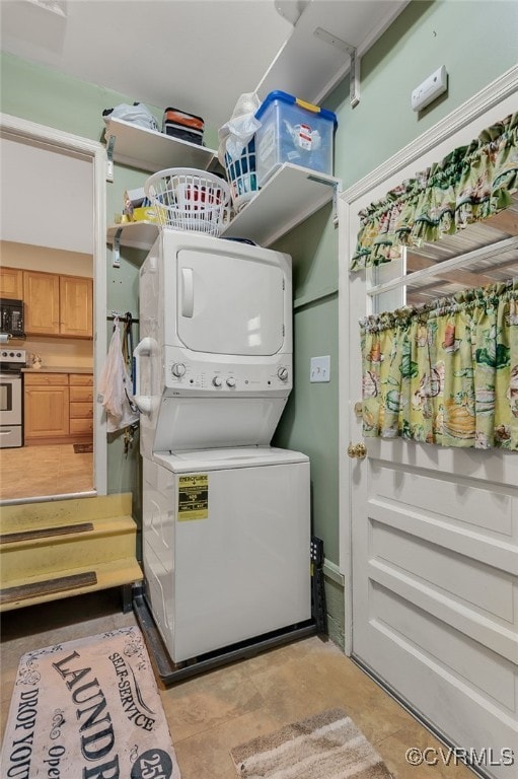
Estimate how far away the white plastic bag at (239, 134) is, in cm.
185.7
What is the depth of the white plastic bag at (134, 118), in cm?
208.2
